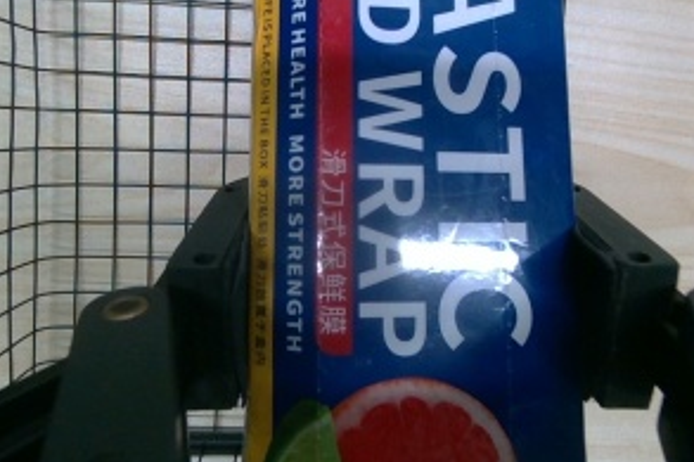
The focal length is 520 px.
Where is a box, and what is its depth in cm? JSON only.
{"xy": [410, 316], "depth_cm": 7.1}
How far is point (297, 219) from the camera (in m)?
0.073
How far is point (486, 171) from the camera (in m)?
0.075
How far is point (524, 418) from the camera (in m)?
0.070
